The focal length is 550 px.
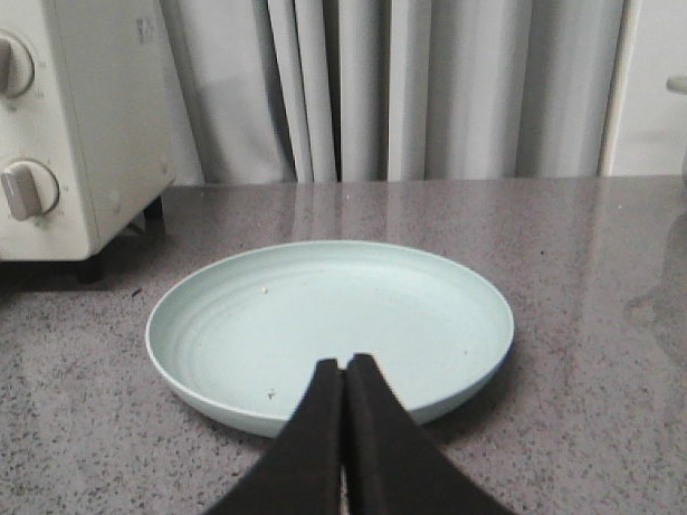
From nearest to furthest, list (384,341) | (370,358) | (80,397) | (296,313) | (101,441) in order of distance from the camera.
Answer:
(370,358), (101,441), (80,397), (384,341), (296,313)

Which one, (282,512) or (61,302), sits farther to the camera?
(61,302)

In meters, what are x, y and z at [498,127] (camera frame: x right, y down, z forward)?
(0.193, -0.161, 0.676)

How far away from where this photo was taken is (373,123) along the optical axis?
67.2cm

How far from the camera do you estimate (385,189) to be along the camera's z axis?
2.117ft

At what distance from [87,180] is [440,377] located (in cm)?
26.5

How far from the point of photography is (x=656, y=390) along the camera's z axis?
0.283 meters

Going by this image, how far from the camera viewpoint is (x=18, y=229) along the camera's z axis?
1.218ft

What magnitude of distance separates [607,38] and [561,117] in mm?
100

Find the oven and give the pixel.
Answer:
[66,127]

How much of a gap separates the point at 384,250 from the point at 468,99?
1.164 feet

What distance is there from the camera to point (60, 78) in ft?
1.118

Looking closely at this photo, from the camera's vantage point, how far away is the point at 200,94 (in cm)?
66.9

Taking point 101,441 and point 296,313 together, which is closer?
point 101,441

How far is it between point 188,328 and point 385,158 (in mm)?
435

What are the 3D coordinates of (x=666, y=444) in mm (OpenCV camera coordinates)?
(144, 83, 247)

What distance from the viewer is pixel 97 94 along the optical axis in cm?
38.6

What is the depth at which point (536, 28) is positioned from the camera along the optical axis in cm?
65.1

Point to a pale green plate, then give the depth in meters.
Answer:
(321, 316), 0.350 meters
